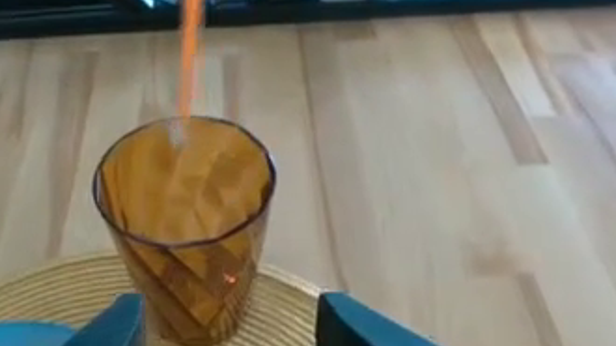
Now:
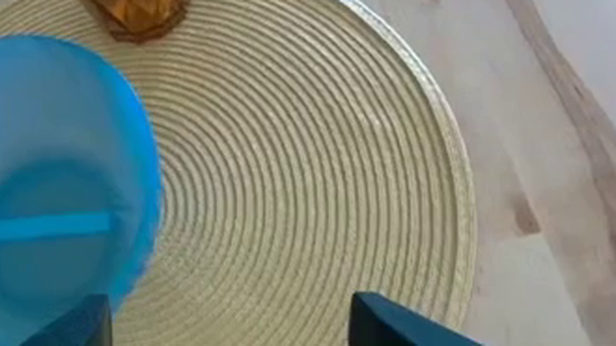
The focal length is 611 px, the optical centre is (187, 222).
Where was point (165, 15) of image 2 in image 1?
[217, 332]
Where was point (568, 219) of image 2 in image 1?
out of view
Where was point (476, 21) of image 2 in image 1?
out of view
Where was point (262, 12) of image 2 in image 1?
out of view
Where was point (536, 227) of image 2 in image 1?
out of view
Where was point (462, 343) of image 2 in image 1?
on the gripper
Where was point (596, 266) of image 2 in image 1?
out of view
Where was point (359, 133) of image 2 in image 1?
out of view
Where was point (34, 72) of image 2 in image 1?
out of view
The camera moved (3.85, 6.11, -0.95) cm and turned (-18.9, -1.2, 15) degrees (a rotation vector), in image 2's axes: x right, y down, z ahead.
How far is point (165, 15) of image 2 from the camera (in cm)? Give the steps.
Same point in image 1: (217, 332)
Lens distortion: small
Corrected for the turn = (217, 332) rotated by (18.9, 1.2, -15) degrees = (231, 118)
Parallax in y = 118 − 15 = 103 px
Pixels from centre = 118 − 222 = -104 px
Depth = (focal length × move down − pixels from centre × move ahead) / parallax = (611 × 6.11 − (-104) × (-0.95)) / 103 = (3733.21 − 98.8) / 103 = 3634.41 / 103 = 35.3 cm
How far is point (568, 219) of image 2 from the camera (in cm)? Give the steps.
Same point in image 1: out of view, so can't triangulate
Depth by eye ≈ 28.5 cm
